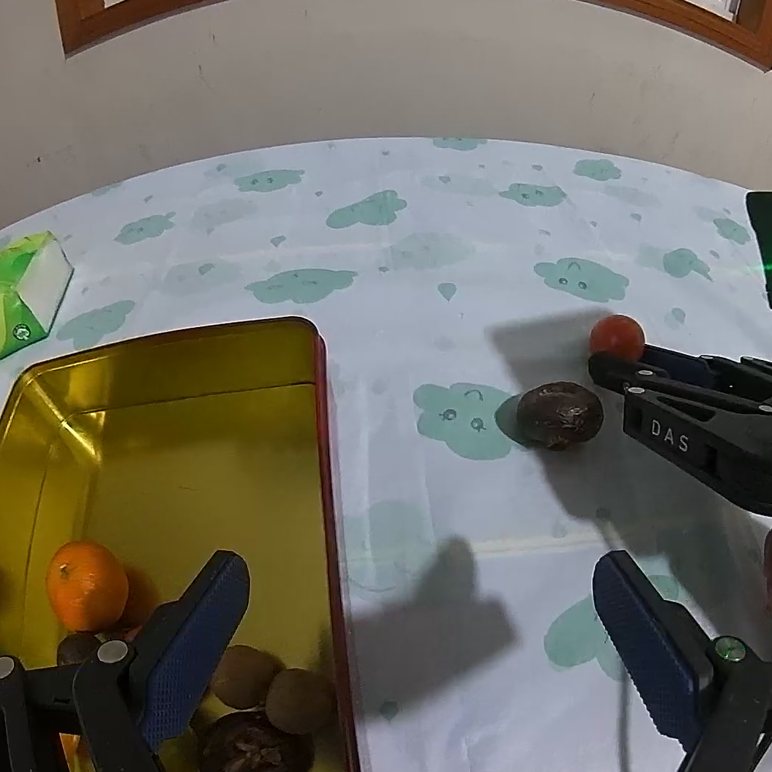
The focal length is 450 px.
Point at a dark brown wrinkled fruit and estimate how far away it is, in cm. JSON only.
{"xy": [560, 416], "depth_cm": 18.9}
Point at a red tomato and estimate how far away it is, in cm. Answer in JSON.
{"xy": [617, 334], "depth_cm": 22.5}
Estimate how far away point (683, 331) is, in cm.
26.7
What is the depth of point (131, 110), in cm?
64.3
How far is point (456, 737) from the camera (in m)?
0.14
